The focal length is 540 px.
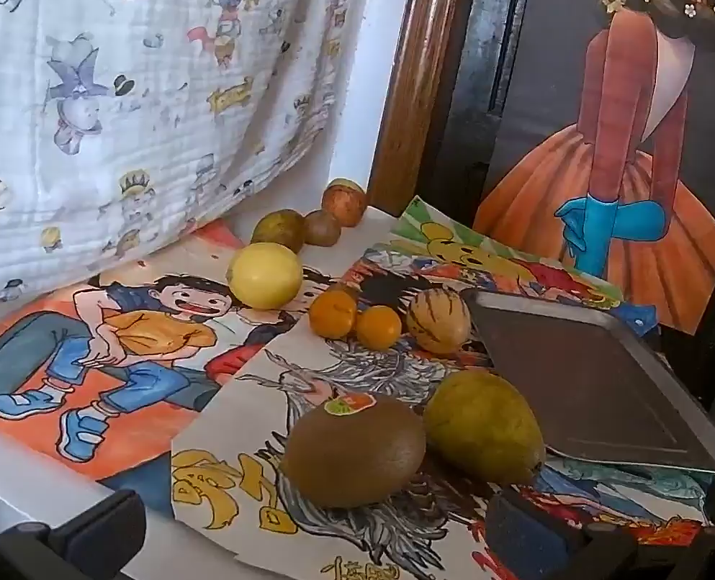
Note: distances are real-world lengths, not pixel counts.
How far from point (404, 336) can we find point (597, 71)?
32.48 inches

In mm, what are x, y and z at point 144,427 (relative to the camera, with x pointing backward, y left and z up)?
(-244, 106, -67)

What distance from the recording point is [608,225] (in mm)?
1025

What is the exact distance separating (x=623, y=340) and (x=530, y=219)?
0.558 m

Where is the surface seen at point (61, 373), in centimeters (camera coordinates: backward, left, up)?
(-26.1, 16.3, -4.3)

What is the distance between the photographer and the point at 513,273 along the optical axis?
74.4cm

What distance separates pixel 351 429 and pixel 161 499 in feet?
0.283

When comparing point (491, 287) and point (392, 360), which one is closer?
point (392, 360)

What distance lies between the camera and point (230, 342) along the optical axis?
353mm

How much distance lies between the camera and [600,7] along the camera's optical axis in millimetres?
890

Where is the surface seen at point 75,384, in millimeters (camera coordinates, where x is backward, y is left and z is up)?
(-257, 152, -48)

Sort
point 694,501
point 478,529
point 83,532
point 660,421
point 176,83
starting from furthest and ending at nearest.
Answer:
point 660,421
point 176,83
point 694,501
point 478,529
point 83,532

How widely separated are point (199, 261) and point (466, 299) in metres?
0.269

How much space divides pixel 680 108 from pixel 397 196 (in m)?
0.662

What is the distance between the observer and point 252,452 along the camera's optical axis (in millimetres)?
247

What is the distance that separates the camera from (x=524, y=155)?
101.0cm

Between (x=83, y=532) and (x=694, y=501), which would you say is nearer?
(x=83, y=532)

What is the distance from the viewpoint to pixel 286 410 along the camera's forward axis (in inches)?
11.25

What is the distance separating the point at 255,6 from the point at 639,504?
1.576ft

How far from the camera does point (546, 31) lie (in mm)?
925

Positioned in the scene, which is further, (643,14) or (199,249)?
(643,14)

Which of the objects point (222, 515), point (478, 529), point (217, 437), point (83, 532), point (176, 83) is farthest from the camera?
point (176, 83)

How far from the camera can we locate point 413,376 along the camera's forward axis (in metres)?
0.370
